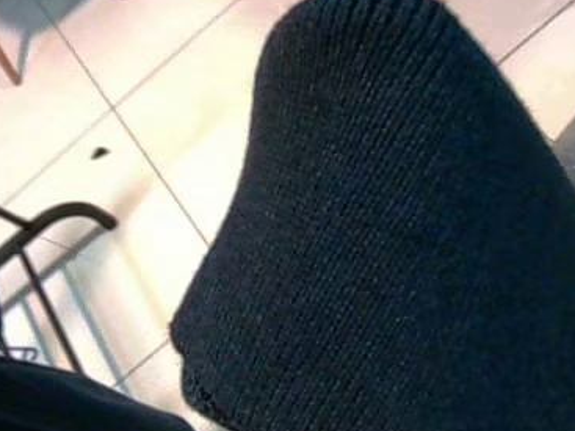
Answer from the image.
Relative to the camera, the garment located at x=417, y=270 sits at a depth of 6 cm.
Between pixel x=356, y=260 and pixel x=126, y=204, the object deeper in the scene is pixel x=126, y=204.
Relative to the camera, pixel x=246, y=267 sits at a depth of 7 cm.
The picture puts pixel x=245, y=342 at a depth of 7 cm.
